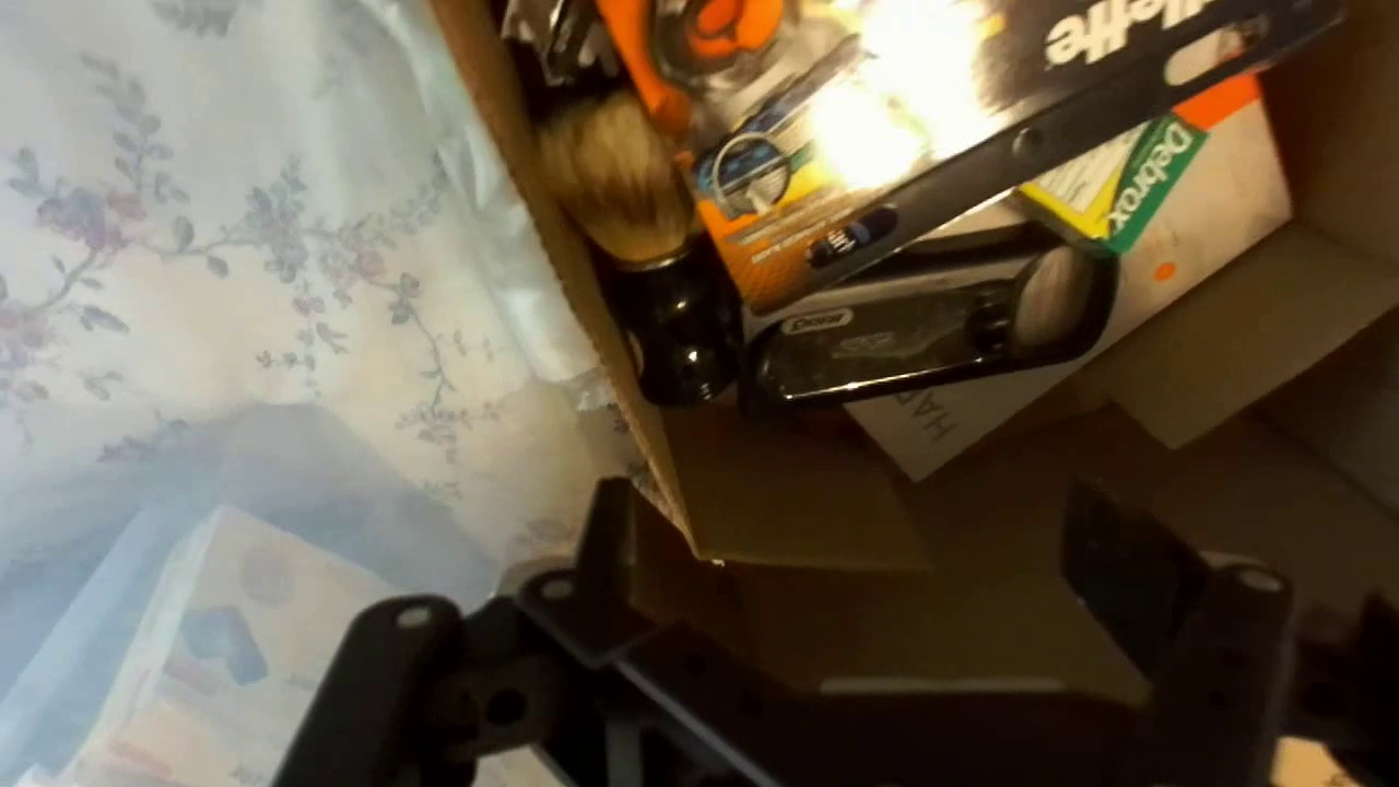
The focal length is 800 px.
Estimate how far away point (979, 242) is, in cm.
28.8
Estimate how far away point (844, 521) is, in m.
0.294
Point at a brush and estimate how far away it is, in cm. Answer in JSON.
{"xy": [619, 189], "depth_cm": 24.8}
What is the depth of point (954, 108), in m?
0.247
